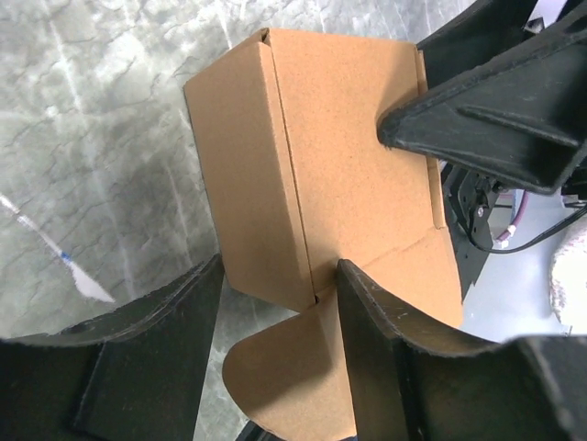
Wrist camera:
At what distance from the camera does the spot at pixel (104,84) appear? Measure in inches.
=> 5.7 in
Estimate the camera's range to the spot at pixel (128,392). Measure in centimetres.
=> 6.8 cm
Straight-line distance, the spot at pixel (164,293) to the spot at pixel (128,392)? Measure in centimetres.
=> 3.5 cm
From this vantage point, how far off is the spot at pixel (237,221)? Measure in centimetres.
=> 15.8 cm
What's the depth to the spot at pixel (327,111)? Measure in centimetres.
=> 14.3 cm
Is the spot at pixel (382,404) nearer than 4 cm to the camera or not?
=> No
